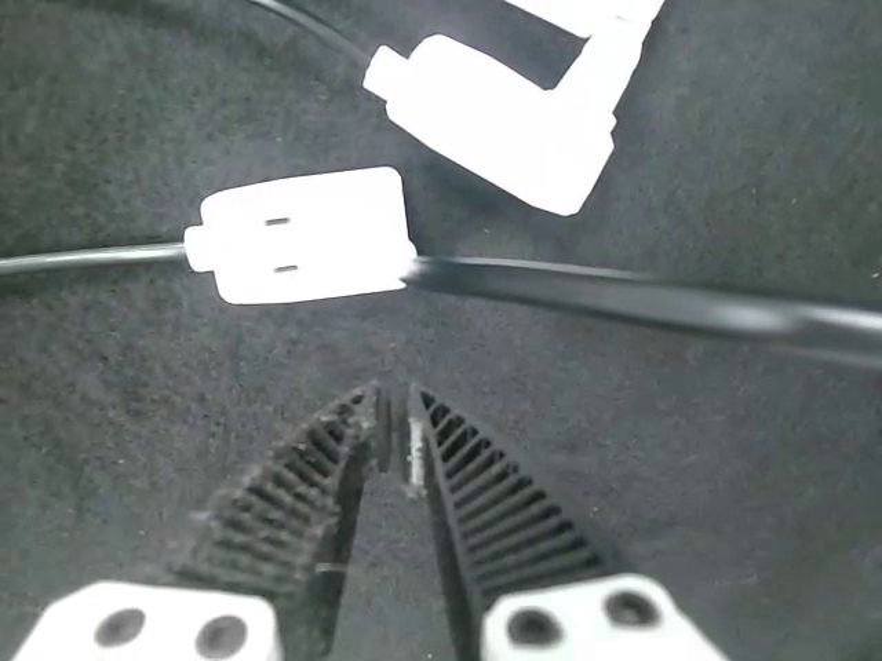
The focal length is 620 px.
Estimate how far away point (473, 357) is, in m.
0.18
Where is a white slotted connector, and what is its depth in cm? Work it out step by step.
Position in the image: (303, 237)
Endpoints: (186, 253), (406, 226)
Apparent size = sqrt((406 - 186)^2 + (253 - 226)^2) = 222 px
Physical size: about 5.7 cm
Depth = focal length * physical size / apparent size = 620 * 5.7 / 222 = 15.9 cm
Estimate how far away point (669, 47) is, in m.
0.16
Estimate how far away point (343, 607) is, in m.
0.21
